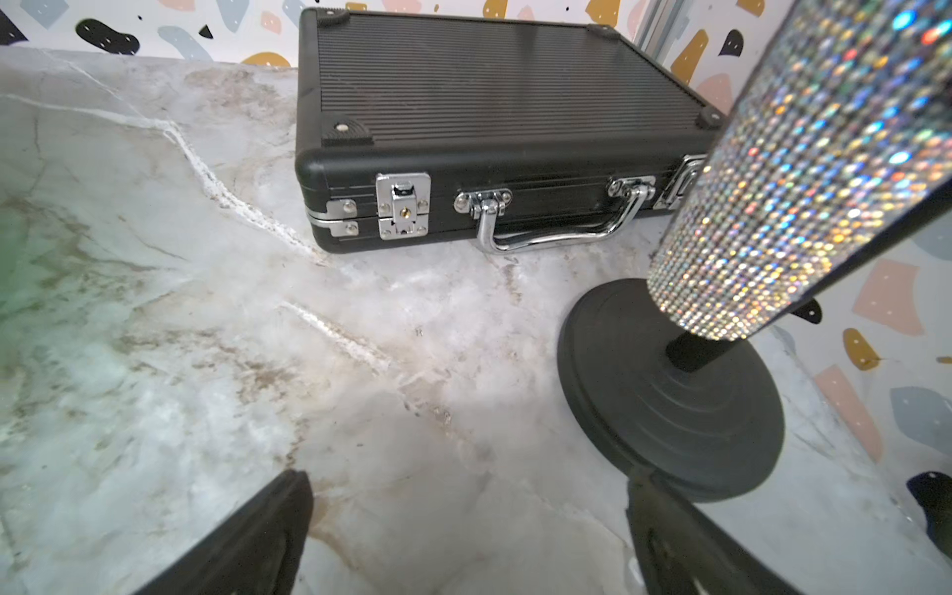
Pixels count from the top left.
Within 5 centimeters, is the end effector aimed at the black case at (527,114)?
1: No
2: Yes
Answer: 1: No
Would the hand remain short of the black case at (527,114) following a 36 centimeters forward move along its axis?
1: Yes
2: No
Answer: 2: No
